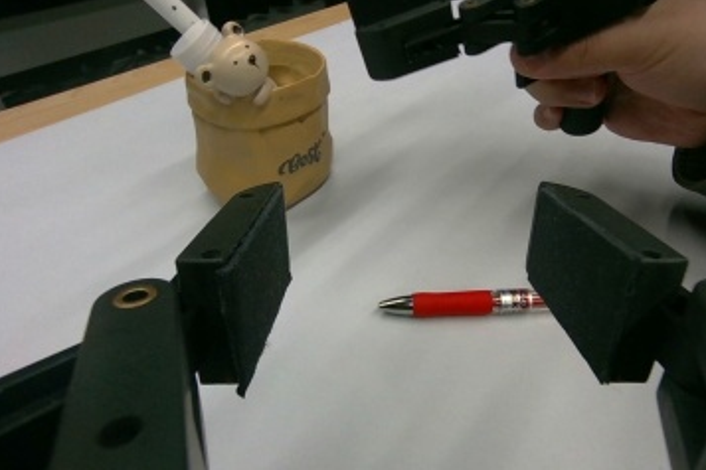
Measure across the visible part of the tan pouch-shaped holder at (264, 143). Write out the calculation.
True span ≈ 7.3 cm
Edge pixels: (194, 125), (326, 120)
Span in pixels = √((326 - 194)² + (125 - 120)²) = 132 px
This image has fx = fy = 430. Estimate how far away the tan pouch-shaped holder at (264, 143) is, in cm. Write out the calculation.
Distance from the camera = focal length · true span / span in pixels = 430 · 7.3 / 132 = 23.8 cm
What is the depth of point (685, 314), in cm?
7.3
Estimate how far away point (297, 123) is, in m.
0.234
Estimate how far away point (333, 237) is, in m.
0.251
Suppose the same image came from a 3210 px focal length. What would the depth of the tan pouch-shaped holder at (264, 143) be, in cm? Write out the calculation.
Distance from the camera = focal length · true span / span in pixels = 3210 · 7.3 / 132 = 177.5 cm
